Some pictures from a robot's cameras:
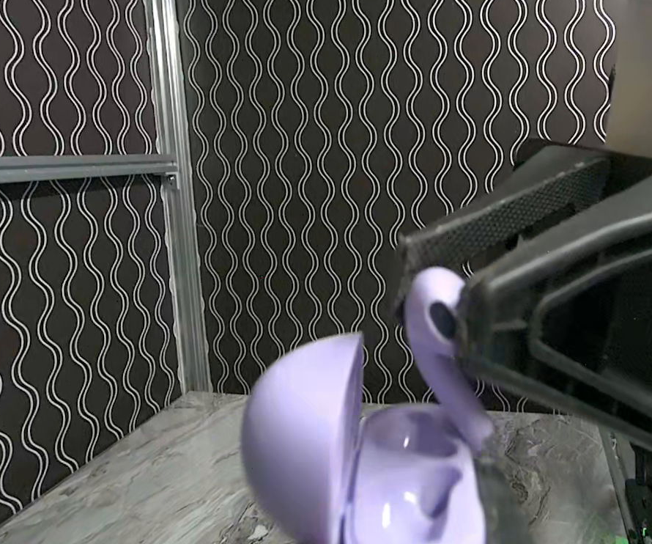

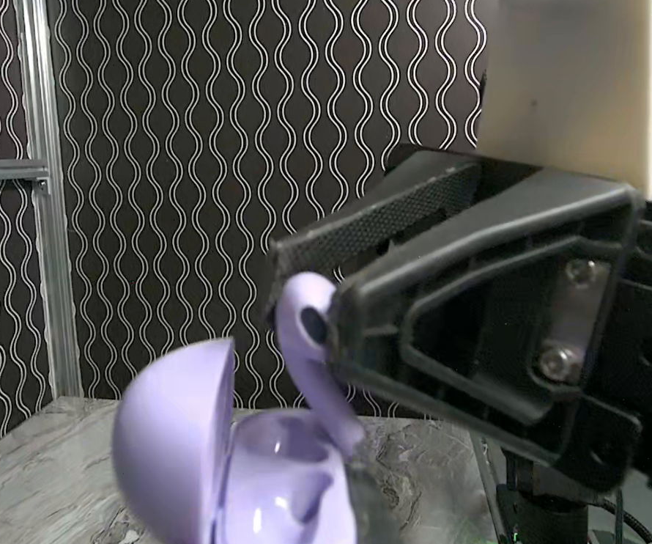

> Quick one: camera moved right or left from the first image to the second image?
right
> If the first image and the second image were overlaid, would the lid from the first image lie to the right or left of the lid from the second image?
right
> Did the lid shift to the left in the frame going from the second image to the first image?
no
